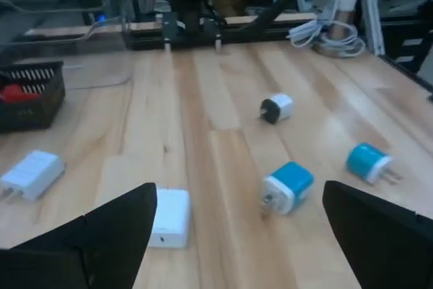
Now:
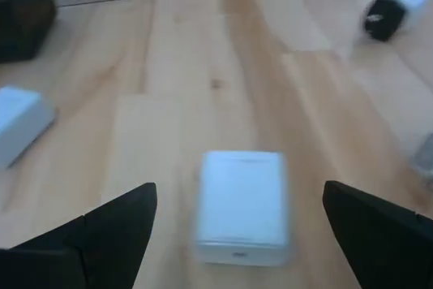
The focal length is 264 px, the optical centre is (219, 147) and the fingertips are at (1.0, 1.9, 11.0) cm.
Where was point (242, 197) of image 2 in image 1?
[166, 211]
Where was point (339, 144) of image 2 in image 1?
[230, 187]
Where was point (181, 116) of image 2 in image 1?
[143, 169]
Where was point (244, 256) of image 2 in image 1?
[165, 240]
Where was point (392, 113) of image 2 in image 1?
[263, 169]
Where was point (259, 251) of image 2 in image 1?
[171, 236]
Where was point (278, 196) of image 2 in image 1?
[183, 210]
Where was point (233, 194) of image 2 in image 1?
[162, 210]
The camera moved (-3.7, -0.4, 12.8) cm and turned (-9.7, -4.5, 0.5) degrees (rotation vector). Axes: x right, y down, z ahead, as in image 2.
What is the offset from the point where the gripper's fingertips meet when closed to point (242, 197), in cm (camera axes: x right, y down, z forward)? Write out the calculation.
Same point in image 1: (166, 211)
Lens distortion: small
Corrected for the turn = (166, 211) rotated by (9.7, 4.5, -0.5) degrees = (189, 165)
Shift in x = 189 - 242 = -53 px
Pixels from centre = 189 - 219 = -30 px
Depth = (focal length * move right - pixels from centre * move ahead) / shift = (264 * (-3.7) - (-30) * 12.8) / (-53) = (-976.8 - (-384)) / (-53) = -592.8 / (-53) = 11.2 cm
Right of the camera = (x - centre x) * depth / focal length = (242 - 219) * 11.2 / 264 = 1.0 cm
Down from the camera = (y - centre y) * depth / focal length = (197 - 147) * 11.2 / 264 = 2.1 cm
Offset = (right, down, depth) - fingertips = (1.0, 2.1, 11.2) - (1.0, 1.9, 11.0) = (0.0, 0.2, 0.2) cm
Between the fingers? yes
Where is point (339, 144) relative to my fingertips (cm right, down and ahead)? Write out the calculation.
Same point in image 1: (230, 187)
Lens distortion: small
Corrected for the turn = (230, 187) rotated by (9.7, 4.5, -0.5) degrees = (251, 142)
Shift in x = 251 - 339 = -88 px
Pixels from centre = 251 - 219 = 32 px
Depth = (focal length * move right - pixels from centre * move ahead) / shift = (264 * (-3.7) - 32 * 12.8) / (-88) = (-976.8 - 409.6) / (-88) = -1386.4 / (-88) = 15.8 cm
Right of the camera = (x - centre x) * depth / focal length = (339 - 219) * 15.8 / 264 = 7.2 cm
Down from the camera = (y - centre y) * depth / focal length = (144 - 147) * 15.8 / 264 = -0.2 cm
Offset = (right, down, depth) - fingertips = (7.2, -0.2, 15.8) - (1.0, 1.9, 11.0) = (6.2, -2.1, 4.8) cm
Between the fingers? no
